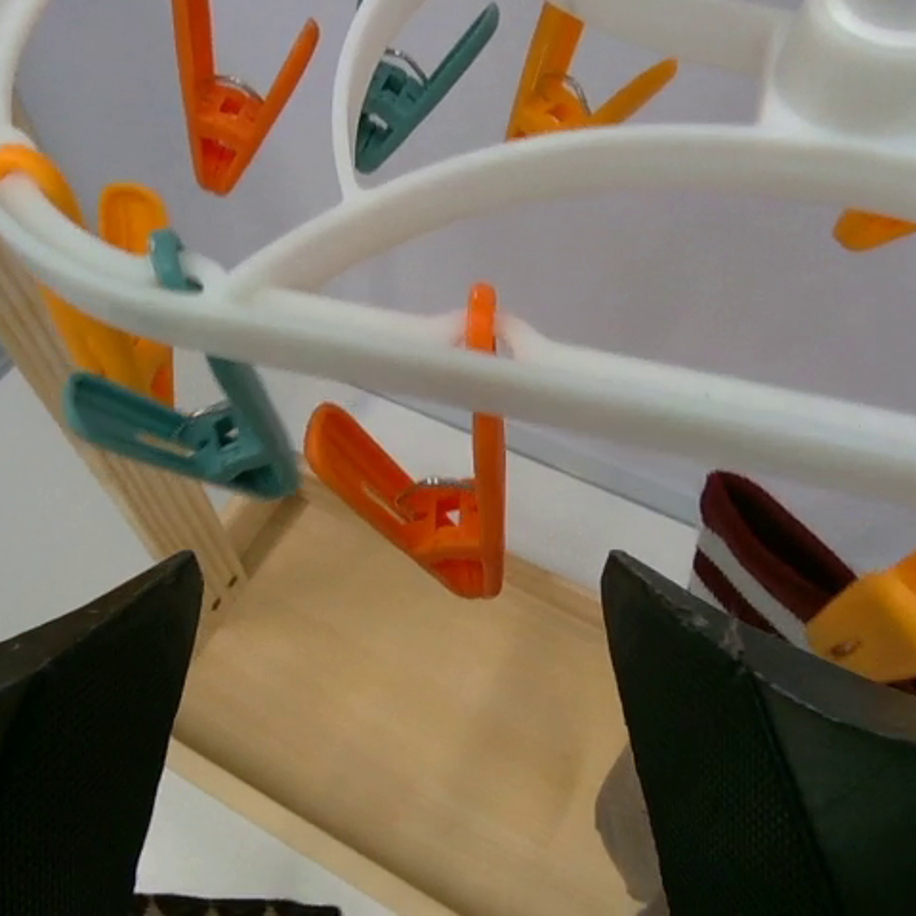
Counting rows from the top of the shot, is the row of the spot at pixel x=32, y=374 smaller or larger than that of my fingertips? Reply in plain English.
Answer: The row number is smaller for the spot at pixel x=32, y=374.
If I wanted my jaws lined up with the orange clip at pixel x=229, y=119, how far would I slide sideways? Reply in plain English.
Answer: The horizontal offset in the image from the tool tip to the orange clip at pixel x=229, y=119 is 41 millimeters left.
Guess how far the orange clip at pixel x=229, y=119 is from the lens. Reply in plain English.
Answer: The orange clip at pixel x=229, y=119 lies at roughly 179 millimeters from the camera.
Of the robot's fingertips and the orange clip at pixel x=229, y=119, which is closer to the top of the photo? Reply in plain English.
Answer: The orange clip at pixel x=229, y=119 is closer to the top edge than the robot's fingertips.
